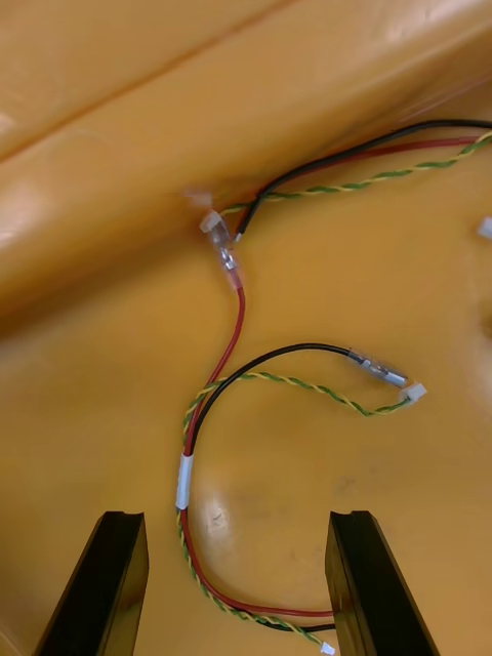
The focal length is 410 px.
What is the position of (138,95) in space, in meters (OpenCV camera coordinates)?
(-0.014, -0.033, 0.058)

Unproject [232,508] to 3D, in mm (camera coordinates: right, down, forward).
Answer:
(-2, 70, 157)

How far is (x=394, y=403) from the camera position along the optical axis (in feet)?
0.47

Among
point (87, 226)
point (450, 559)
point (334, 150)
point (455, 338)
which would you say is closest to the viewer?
point (87, 226)

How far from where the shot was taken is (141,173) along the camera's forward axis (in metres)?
0.06

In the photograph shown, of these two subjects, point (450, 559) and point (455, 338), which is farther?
point (450, 559)

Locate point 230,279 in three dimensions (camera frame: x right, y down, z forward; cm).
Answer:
(-0.2, -1.5, 13.0)

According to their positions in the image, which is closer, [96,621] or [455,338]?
[96,621]

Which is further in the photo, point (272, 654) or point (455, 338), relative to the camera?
point (272, 654)

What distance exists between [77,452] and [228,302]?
8.0 centimetres

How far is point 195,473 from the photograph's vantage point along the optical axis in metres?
0.15

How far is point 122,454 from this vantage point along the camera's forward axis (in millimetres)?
149

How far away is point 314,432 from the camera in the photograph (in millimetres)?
147

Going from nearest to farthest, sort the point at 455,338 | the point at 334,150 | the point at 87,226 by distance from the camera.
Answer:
the point at 87,226 → the point at 334,150 → the point at 455,338

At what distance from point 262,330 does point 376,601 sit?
0.08 metres

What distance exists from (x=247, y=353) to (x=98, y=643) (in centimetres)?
8.7

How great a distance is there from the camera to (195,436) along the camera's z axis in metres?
0.14

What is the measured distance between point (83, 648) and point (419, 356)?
0.12 m

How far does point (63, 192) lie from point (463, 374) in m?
0.14

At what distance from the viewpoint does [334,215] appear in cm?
12.5

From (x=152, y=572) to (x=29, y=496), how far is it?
0.06m

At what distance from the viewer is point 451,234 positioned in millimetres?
126

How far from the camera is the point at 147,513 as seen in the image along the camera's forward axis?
6.18 inches
